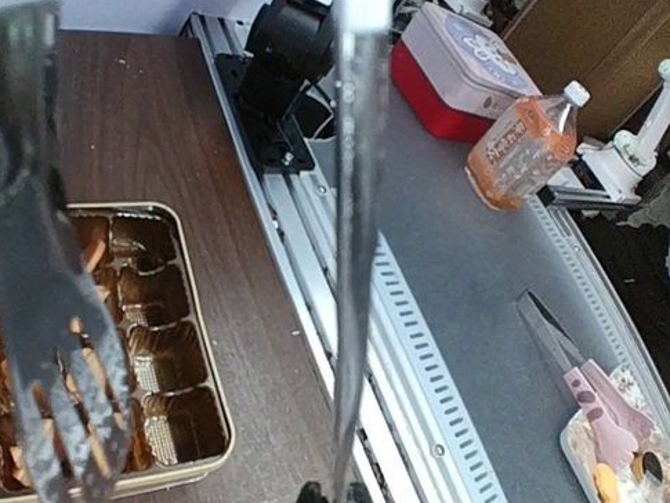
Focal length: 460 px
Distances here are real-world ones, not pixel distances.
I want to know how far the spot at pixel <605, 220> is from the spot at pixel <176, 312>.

927 millimetres

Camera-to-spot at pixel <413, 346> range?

414 millimetres

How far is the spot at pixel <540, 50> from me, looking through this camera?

2487 millimetres

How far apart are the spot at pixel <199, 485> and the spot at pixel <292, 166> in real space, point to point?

315 millimetres

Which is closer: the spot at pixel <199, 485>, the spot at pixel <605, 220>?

the spot at pixel <199, 485>

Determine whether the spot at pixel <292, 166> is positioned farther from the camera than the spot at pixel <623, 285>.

no

